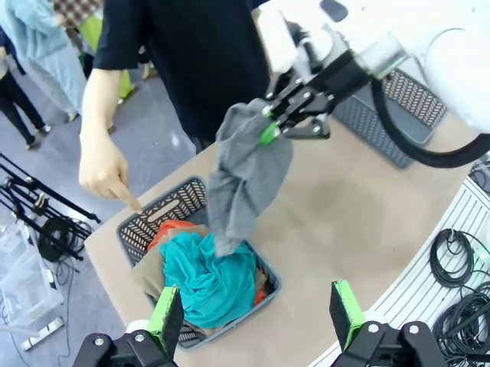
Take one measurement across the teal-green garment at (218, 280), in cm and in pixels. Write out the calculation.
Real size ≈ 16.4 cm
Edge pixels: (165, 280), (253, 280)
Apparent size = 253 - 165 = 88 px
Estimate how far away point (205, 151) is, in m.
0.765
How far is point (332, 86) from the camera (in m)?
0.272
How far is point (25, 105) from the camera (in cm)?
192.5
